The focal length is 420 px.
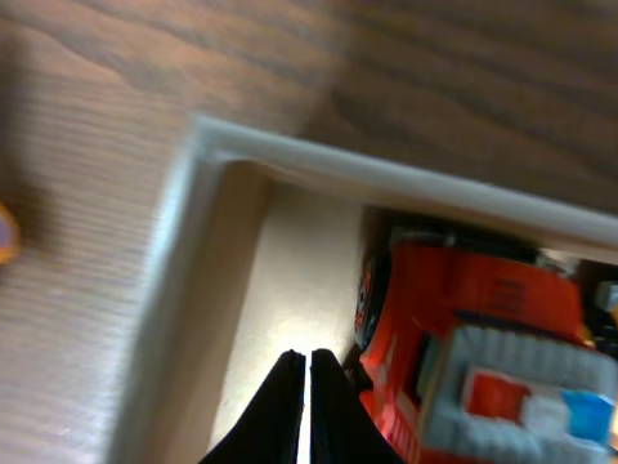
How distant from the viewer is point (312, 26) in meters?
0.151

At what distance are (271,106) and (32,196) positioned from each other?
97 millimetres

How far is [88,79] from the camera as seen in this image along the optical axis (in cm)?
15.4

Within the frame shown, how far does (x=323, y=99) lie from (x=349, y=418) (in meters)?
0.118

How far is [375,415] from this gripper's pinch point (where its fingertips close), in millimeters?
30

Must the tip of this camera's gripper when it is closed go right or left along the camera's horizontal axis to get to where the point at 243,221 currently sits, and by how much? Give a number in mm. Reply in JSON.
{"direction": "left", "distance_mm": 23}

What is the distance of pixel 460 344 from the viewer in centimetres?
8.7

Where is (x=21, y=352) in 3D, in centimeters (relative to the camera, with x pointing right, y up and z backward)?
(-11.2, -4.7, -16.1)

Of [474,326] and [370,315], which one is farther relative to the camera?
[370,315]

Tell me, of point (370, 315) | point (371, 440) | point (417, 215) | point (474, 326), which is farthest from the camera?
point (417, 215)

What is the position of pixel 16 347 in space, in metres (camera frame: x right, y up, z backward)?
(-0.114, -0.045, -0.161)

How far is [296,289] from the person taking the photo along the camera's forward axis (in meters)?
0.156

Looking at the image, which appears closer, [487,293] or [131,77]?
[487,293]

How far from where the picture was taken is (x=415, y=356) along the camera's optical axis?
10.0 cm

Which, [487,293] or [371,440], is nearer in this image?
[371,440]

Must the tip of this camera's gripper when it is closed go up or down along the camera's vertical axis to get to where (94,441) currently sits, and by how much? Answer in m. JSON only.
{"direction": "down", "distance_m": 0.048}

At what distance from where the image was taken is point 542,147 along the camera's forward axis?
0.500 ft

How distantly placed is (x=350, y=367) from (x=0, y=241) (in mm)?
135

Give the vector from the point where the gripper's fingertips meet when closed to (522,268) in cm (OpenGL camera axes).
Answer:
(5.6, 2.5, -1.3)

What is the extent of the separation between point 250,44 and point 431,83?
68 mm

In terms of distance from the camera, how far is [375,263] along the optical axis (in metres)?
0.133

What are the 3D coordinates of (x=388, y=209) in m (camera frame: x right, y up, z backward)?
(0.029, 0.008, -0.152)

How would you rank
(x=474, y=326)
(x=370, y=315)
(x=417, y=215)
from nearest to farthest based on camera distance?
(x=474, y=326) < (x=370, y=315) < (x=417, y=215)

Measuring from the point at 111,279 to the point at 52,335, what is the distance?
3.3 centimetres

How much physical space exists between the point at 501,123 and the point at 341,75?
0.061 metres

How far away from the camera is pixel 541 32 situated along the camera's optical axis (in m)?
0.150

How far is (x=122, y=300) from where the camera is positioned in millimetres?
159
